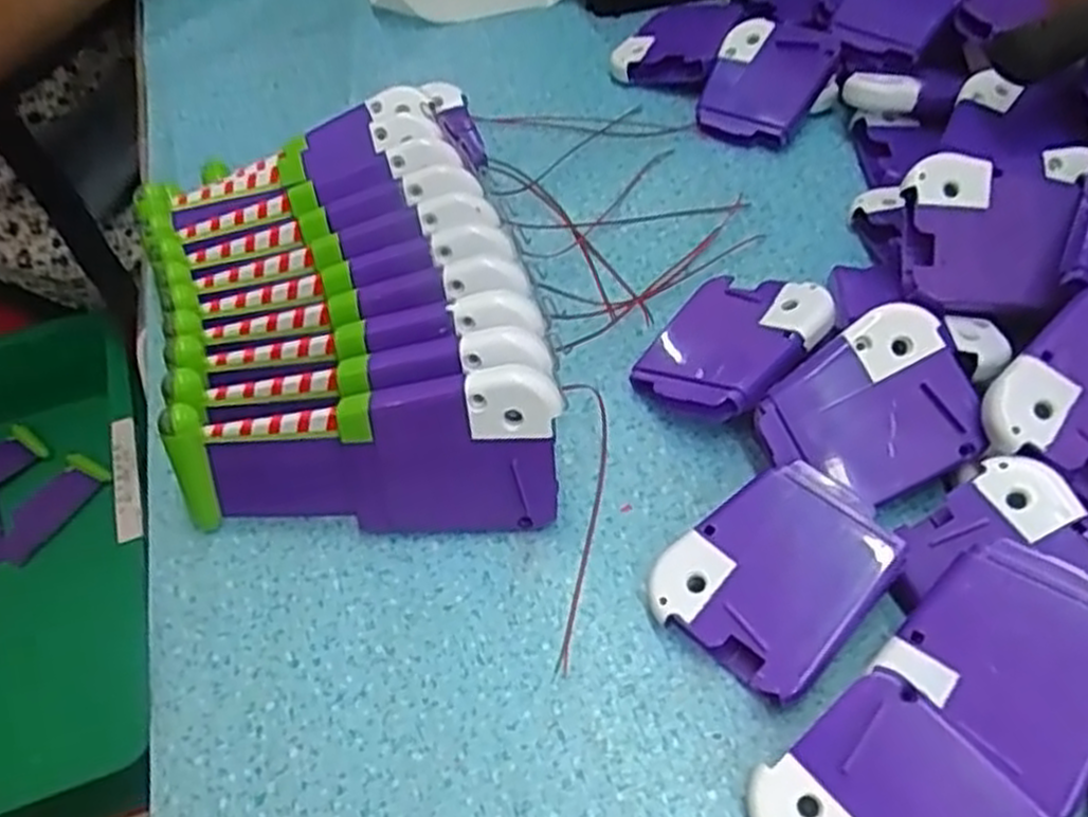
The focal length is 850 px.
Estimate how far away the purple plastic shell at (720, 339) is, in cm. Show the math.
Opposite edges: (806, 281), (681, 411)
Physical size ≈ 6.2 cm
Apparent size = sqrt((806 - 681)^2 + (411 - 281)^2) = 180 px
Distance = focal length * physical size / apparent size = 850 * 6.2 / 180 = 29.3 cm
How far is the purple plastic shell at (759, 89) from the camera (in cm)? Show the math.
Opposite edges: (791, 24), (744, 143)
Physical size ≈ 5.8 cm
Apparent size = sqrt((791 - 744)^2 + (143 - 24)^2) = 128 px
Distance = focal length * physical size / apparent size = 850 * 5.8 / 128 = 38.5 cm
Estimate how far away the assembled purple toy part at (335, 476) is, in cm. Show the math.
Opposite edges: (171, 466), (555, 443)
Physical size ≈ 11.9 cm
Apparent size = sqrt((555 - 171)^2 + (466 - 443)^2) = 385 px
Distance = focal length * physical size / apparent size = 850 * 11.9 / 385 = 26.3 cm
